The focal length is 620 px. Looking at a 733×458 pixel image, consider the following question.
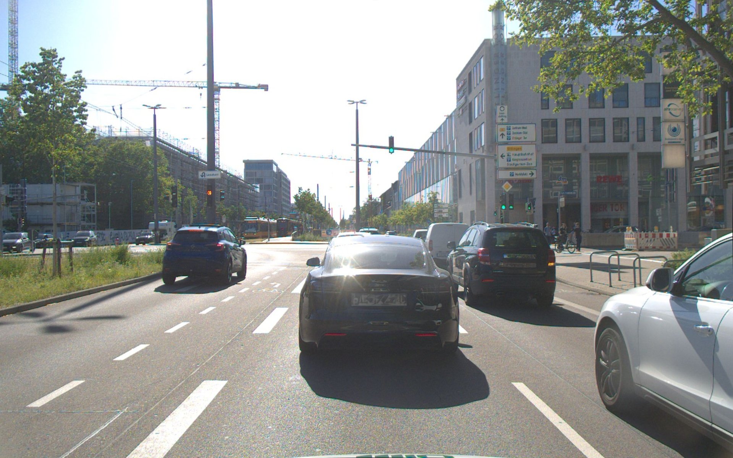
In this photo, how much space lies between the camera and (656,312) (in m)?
4.80

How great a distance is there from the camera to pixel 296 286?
16982 millimetres

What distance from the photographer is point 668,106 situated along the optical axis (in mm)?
28570

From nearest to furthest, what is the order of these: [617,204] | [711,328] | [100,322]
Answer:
[711,328] → [100,322] → [617,204]

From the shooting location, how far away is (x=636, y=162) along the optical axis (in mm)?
66362

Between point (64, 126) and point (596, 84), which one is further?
point (596, 84)

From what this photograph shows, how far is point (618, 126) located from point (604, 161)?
4.38 meters

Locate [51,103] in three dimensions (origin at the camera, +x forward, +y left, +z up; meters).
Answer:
(16.25, 8.46, 3.07)

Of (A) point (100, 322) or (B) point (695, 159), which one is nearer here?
(A) point (100, 322)

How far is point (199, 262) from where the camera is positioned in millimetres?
16353

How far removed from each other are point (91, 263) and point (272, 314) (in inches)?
318

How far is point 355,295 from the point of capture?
6.72m

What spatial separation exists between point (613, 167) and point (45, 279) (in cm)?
6528

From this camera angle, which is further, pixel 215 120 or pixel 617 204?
pixel 617 204

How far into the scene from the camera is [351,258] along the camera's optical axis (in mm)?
6822

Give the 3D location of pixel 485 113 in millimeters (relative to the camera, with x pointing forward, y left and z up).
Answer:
(67032, -12259, 11641)

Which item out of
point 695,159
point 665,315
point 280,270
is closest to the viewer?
point 665,315

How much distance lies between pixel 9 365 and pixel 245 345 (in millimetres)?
2769

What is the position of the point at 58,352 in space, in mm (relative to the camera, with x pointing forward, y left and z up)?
(7816, 3985, -1533)

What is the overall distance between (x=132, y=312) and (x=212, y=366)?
5.03 metres

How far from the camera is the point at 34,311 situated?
37.3 feet

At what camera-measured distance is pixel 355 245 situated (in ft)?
25.2

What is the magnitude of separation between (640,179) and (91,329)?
6642 cm
